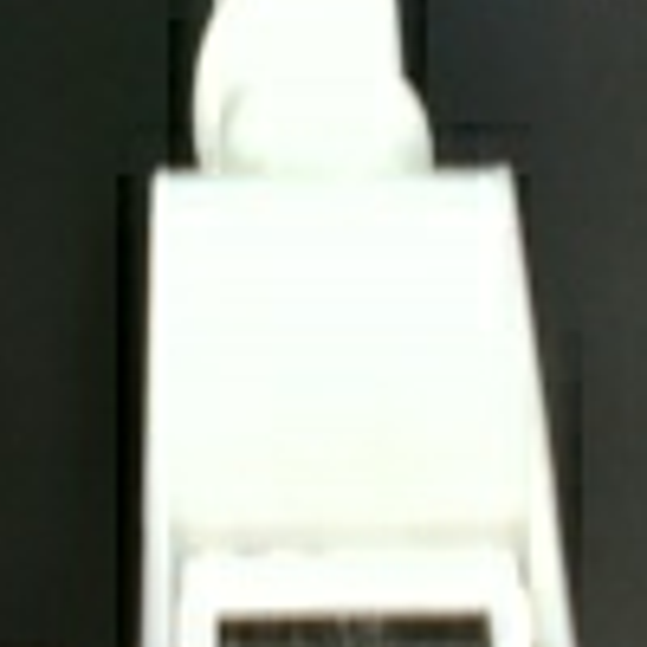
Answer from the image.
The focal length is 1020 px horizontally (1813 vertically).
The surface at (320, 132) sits 8.6 cm from the camera.
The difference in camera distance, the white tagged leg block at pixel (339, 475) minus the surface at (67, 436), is -3.9 cm.
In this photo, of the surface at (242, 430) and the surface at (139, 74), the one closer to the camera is the surface at (242, 430).
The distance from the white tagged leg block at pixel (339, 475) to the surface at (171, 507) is 1.2 cm.
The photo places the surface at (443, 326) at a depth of 7.6 cm.
